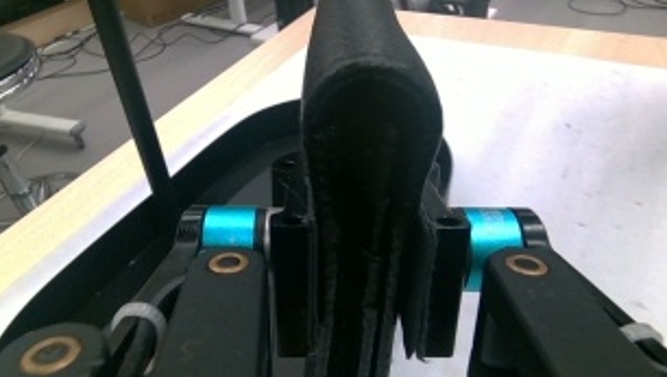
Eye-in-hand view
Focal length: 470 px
Query: The wallet at x=369, y=90 closer than 0.04 m to the lens?
Result: No.
Query: Which one is less deep in the scene, pixel x=334, y=319 or pixel x=9, y=271?
Result: pixel x=334, y=319
Query: Quick one: depth of pixel x=456, y=70? In m, please.
Result: 0.432
Query: does pixel x=334, y=249 exceed 0.038 m in distance from the camera
Result: Yes.
Query: Quick one: depth of pixel x=31, y=16? In m, please.
Result: 2.198
